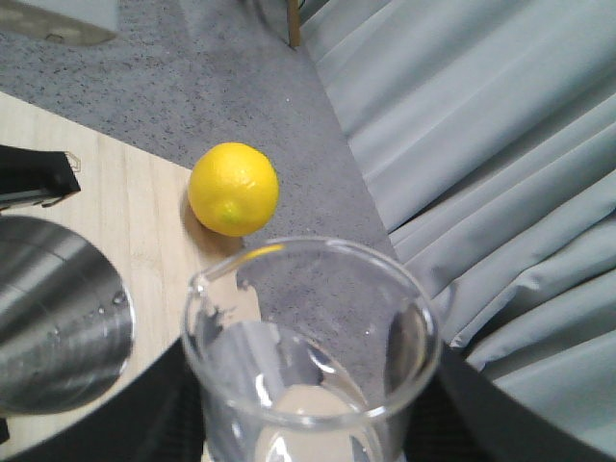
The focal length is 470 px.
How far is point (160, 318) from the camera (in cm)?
28.4
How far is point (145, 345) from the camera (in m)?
0.268
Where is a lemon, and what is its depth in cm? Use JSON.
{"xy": [234, 180], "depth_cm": 31.8}
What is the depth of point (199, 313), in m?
0.105
